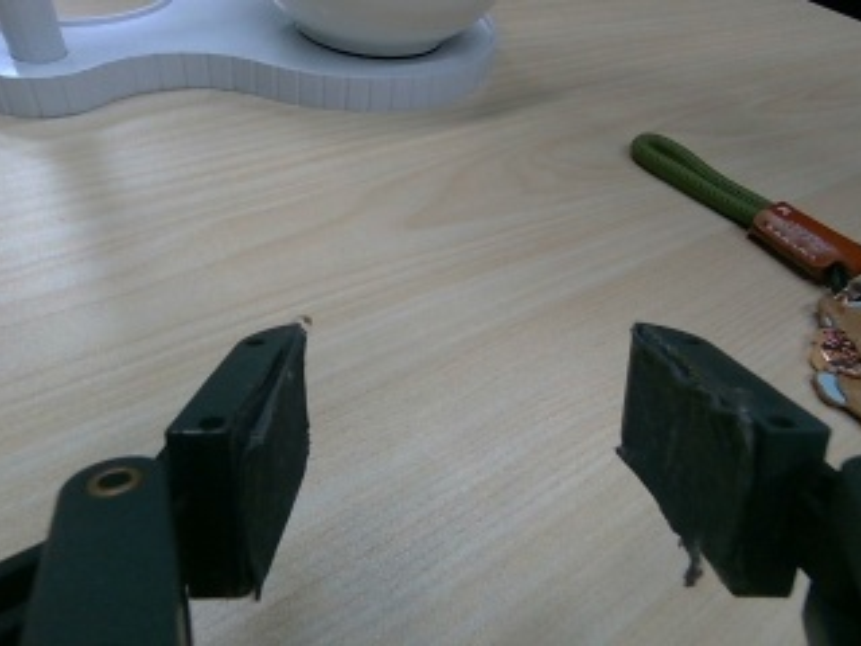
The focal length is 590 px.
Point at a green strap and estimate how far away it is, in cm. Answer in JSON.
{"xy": [660, 154], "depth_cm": 25.7}
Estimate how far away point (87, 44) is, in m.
0.240
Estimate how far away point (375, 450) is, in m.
0.142
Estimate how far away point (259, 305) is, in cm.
16.9
